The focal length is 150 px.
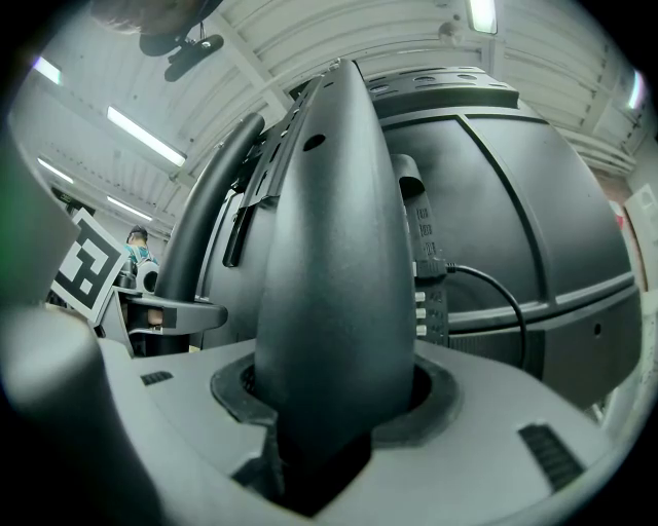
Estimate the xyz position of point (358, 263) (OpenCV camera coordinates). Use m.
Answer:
(0.011, 0.001, 0.062)

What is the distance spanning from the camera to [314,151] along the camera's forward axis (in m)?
0.084

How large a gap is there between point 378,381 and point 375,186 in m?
0.088

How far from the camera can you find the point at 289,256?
0.069 metres

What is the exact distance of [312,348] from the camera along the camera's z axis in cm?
5.3

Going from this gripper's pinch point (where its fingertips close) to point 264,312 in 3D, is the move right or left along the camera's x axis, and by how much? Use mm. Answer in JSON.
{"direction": "left", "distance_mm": 25}

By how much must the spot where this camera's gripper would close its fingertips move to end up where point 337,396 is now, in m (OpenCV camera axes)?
(0.009, -0.001, -0.058)

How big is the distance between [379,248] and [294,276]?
38mm

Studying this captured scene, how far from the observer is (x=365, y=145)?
81 millimetres

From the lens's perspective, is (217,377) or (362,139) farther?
(362,139)

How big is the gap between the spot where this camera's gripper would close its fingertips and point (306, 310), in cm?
5.9

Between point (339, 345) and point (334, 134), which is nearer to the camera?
point (339, 345)

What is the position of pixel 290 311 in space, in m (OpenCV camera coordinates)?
(-0.017, 0.021, 0.060)

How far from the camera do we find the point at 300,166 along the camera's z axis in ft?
0.278

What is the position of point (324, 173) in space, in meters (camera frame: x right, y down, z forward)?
(-0.004, -0.046, 0.075)

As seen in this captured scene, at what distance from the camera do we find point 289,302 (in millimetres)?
62

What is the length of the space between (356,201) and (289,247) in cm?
3.7

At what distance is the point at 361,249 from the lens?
2.50 inches

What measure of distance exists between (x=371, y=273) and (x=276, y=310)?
4.4 cm

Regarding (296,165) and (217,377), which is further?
(296,165)

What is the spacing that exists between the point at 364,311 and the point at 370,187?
5.8cm

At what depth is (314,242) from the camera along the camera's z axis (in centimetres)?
6.6

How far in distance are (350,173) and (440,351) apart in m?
0.108

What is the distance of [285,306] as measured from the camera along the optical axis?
2.45 inches
